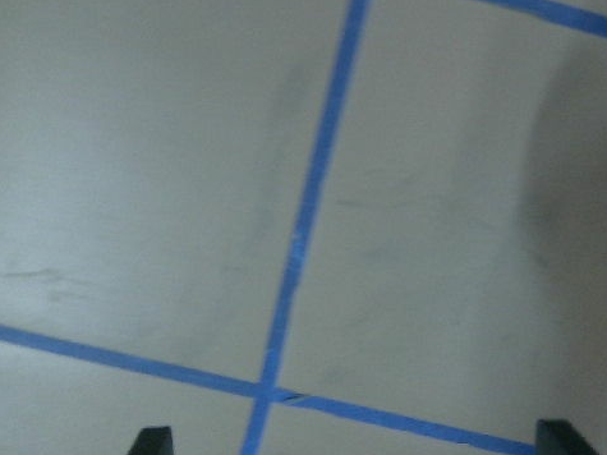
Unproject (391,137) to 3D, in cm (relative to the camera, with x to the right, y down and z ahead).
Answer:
(4.5, -4.6, 30.3)

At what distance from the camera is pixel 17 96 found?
0.296m

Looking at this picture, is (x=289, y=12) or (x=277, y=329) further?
(x=277, y=329)

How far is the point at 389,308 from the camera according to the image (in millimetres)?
326

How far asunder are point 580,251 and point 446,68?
0.123 m

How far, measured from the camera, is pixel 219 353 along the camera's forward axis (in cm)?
33.2

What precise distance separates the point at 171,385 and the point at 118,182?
4.65 inches

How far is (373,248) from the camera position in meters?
0.318

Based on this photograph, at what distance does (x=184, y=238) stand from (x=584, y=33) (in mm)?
227

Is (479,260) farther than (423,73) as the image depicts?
Yes

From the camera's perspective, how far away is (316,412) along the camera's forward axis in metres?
0.342

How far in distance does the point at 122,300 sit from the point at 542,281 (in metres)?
0.229

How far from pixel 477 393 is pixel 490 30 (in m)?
0.198

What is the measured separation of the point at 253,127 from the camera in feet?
0.987

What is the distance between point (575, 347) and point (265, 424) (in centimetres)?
18.1

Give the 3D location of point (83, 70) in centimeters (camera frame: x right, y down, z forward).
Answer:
(-10.8, -7.7, 29.3)

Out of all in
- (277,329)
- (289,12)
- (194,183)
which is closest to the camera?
(289,12)

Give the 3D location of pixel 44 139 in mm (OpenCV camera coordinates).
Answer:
(-131, -44, 301)

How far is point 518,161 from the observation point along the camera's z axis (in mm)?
307

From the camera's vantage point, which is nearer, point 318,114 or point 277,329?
point 318,114

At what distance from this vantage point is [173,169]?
12.03 inches

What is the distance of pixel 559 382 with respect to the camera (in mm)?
339

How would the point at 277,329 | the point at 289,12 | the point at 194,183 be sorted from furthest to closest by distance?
the point at 277,329 → the point at 194,183 → the point at 289,12
